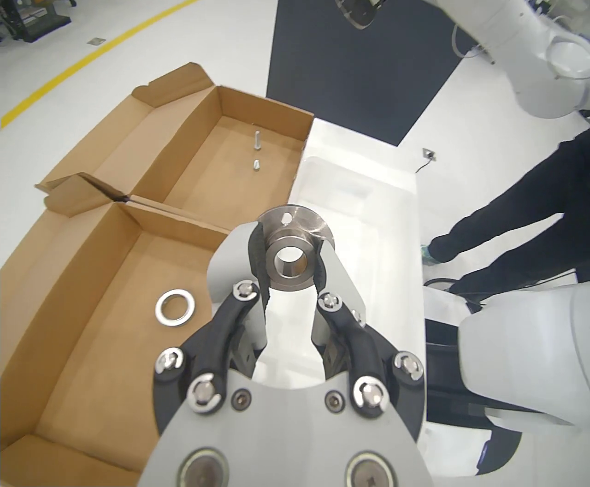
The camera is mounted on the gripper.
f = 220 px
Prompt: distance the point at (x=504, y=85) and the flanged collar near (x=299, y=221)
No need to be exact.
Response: Roughly 5.38 meters

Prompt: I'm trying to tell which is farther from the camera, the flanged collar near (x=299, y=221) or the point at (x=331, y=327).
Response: The flanged collar near (x=299, y=221)

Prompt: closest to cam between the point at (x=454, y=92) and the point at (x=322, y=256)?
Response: The point at (x=322, y=256)

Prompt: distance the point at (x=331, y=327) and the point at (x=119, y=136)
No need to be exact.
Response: Roughly 0.62 meters

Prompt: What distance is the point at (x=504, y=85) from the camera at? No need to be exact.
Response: Roughly 3.21 meters

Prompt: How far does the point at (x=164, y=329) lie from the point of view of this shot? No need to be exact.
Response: Roughly 0.29 meters

